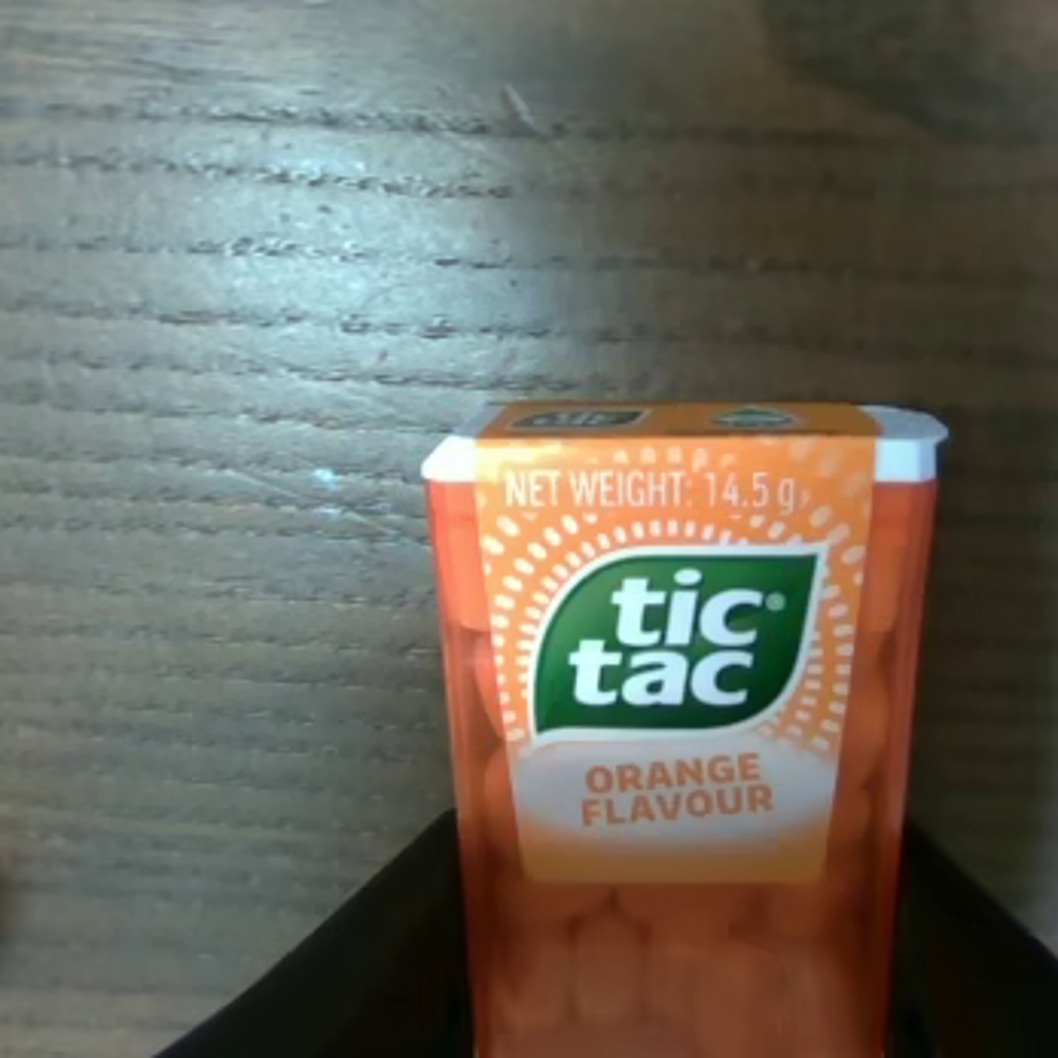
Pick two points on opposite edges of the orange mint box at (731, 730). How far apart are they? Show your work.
True size ~ 3.3 cm
Edges: (452, 730), (910, 730)
Apparent size = 910 - 452 = 458 px
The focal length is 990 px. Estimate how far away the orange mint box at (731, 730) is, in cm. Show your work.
Distance from the camera = focal length * true size / apparent size = 990 * 3.3 / 458 = 7.1 cm
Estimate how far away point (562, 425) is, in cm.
7.2
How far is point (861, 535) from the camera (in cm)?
6.7
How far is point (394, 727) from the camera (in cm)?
9.0
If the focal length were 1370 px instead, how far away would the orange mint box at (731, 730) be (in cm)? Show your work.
Distance from the camera = focal length * true size / apparent size = 1370 * 3.3 / 458 = 9.9 cm
